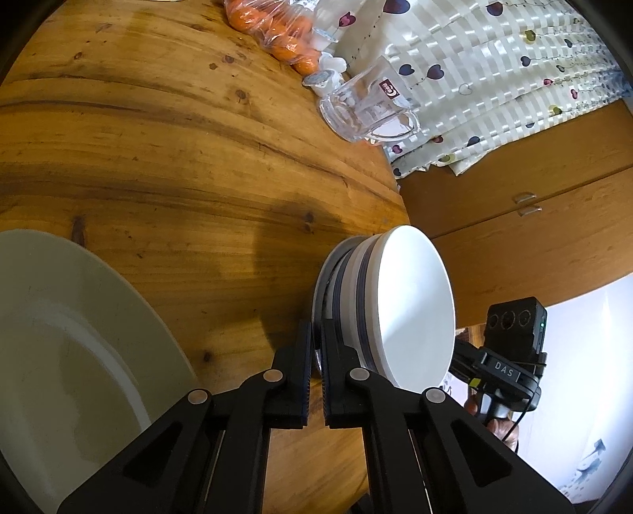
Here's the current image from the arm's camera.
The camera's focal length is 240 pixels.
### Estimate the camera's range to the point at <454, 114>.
~647 millimeters.

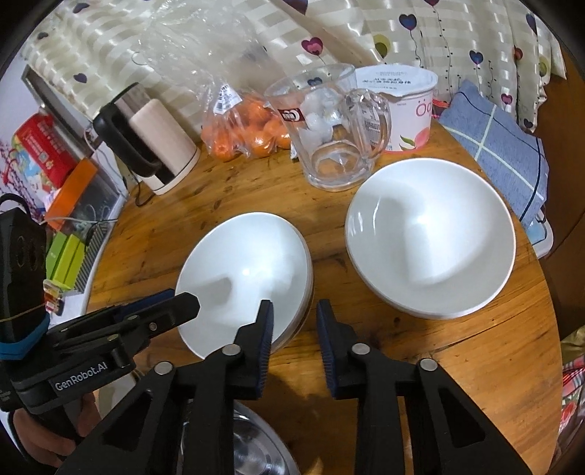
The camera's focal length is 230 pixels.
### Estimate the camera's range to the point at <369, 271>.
~117 millimeters.

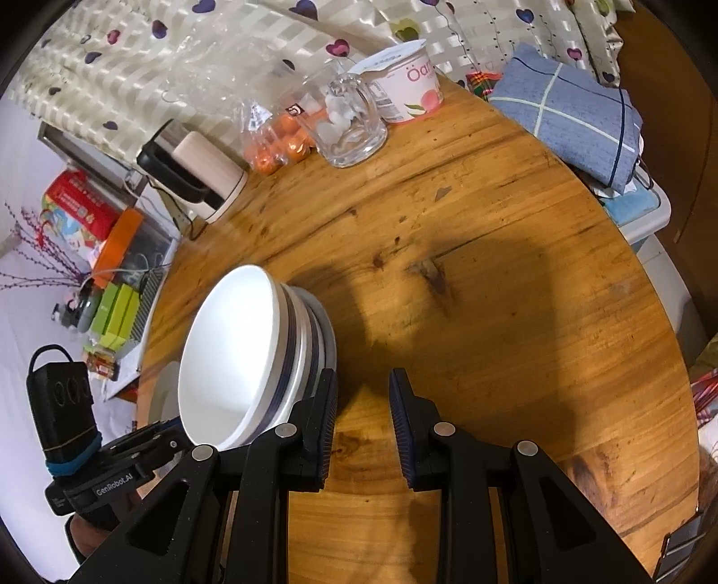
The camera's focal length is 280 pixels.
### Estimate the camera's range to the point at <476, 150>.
~204 millimeters.

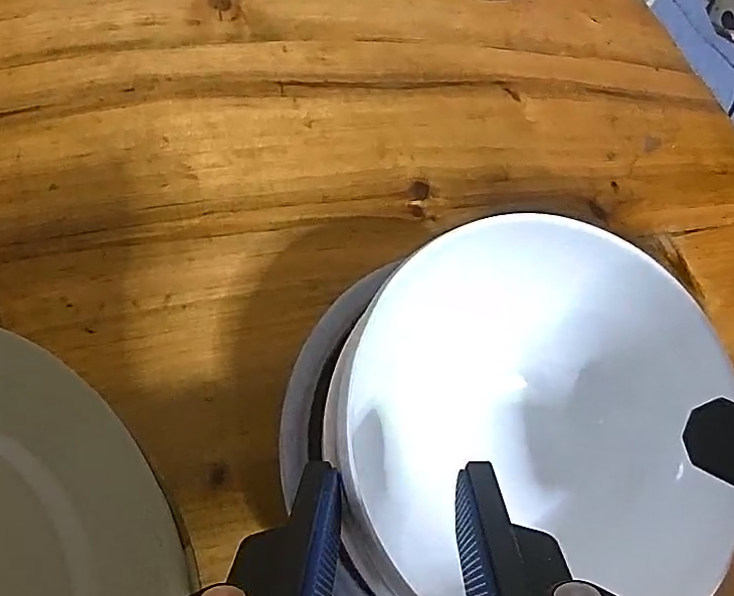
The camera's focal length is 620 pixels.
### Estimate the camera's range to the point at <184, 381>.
~192 millimeters.

